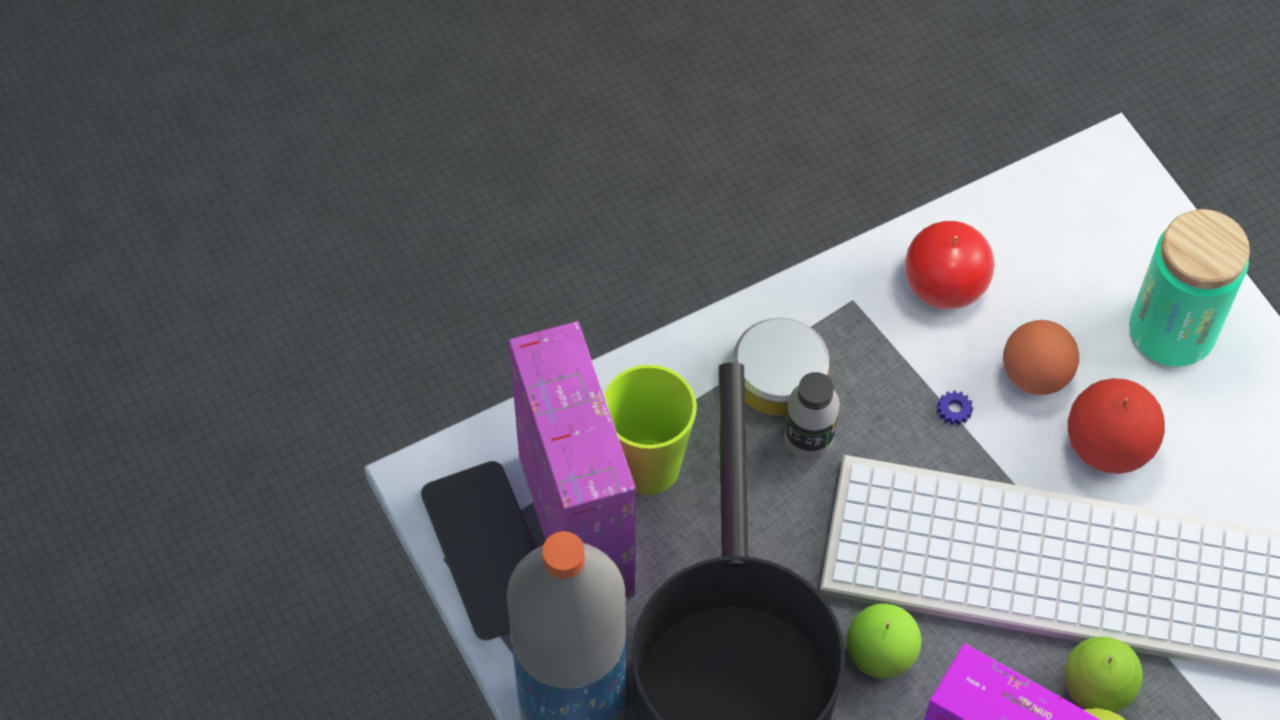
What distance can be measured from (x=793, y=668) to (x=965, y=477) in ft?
0.760

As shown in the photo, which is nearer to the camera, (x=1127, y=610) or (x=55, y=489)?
(x=1127, y=610)

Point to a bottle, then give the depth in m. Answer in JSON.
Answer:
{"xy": [568, 632], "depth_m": 1.743}

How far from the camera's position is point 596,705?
186.6 cm

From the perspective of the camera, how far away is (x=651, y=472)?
2.020 metres

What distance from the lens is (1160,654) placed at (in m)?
1.996

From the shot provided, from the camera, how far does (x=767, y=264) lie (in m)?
3.167

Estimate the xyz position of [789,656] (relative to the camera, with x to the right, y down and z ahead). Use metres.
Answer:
(0.125, 0.248, 1.995)

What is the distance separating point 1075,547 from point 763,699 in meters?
0.300

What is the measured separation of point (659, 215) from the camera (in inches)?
126.12

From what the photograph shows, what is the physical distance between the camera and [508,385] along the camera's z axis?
307.6cm

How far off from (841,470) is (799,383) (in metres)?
0.099

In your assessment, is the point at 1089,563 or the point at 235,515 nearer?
the point at 1089,563

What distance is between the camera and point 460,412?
10.028 feet

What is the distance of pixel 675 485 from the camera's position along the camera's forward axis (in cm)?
207.6

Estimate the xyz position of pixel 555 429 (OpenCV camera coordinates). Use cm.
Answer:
(-6.6, 5.4, 186.7)

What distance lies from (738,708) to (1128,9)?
1720mm

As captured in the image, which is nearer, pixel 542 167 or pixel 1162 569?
pixel 1162 569

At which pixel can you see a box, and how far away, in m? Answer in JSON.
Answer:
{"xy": [572, 446], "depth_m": 1.860}
